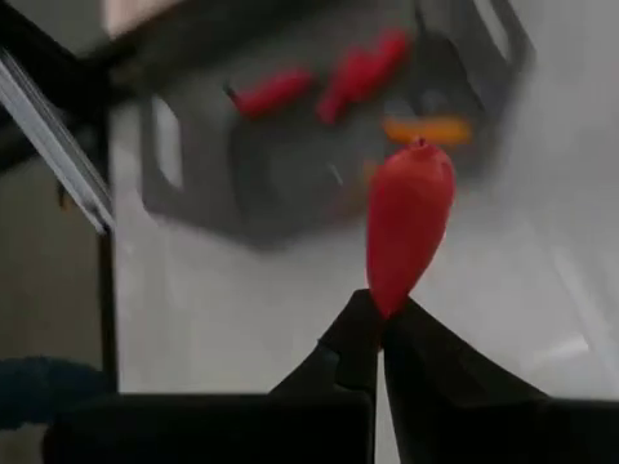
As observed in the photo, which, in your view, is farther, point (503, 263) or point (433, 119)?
point (433, 119)

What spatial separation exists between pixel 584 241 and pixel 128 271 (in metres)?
0.295

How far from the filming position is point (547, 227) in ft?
0.703

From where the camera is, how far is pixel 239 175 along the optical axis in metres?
0.303

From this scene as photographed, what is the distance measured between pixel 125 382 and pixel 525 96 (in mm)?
312

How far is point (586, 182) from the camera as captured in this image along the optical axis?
8.42 inches

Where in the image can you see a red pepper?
(408, 226)

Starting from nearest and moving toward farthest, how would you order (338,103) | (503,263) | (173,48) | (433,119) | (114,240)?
(503,263)
(433,119)
(338,103)
(114,240)
(173,48)

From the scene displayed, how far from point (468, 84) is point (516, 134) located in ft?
0.155

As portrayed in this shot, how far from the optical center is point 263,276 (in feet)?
0.886

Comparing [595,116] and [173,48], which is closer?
[595,116]

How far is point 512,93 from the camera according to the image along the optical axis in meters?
0.246

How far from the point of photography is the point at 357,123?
0.919 ft

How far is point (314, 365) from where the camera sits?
6.7cm

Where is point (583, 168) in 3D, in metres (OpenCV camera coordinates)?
(0.151, -0.035, 0.216)

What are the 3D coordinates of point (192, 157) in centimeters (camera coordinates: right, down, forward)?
(-8.7, -5.6, 32.6)

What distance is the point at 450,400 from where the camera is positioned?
0.185 ft

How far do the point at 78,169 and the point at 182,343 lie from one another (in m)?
0.164
